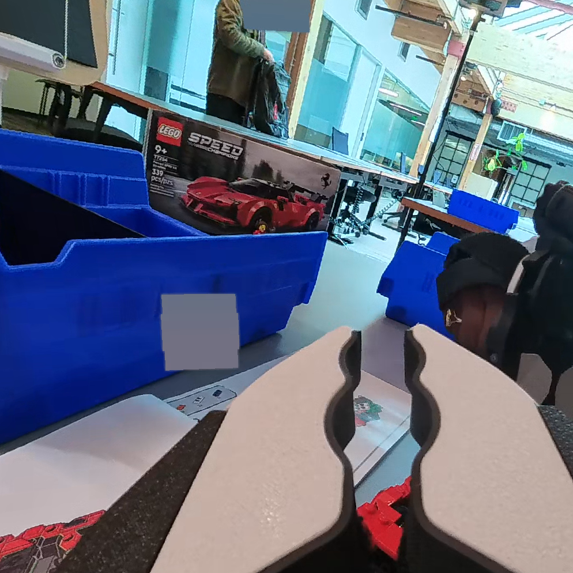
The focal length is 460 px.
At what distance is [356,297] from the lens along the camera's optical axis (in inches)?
25.17

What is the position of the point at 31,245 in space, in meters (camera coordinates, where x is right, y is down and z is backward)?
(-0.180, -0.023, -0.405)

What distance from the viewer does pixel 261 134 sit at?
3751 mm

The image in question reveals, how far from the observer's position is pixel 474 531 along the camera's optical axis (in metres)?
0.060

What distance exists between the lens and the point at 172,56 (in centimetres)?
578.8

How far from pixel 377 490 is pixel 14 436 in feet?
0.612

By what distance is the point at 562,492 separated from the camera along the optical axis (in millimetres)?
64

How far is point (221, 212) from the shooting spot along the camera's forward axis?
2.434 feet

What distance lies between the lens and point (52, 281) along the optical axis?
22.2cm

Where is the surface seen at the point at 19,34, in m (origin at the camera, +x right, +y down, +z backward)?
(-0.227, -0.217, -0.531)

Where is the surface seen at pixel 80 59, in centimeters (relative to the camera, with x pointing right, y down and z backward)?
(-19.6, -22.3, -58.4)

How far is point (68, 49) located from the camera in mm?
572

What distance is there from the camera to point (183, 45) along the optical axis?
18.798ft
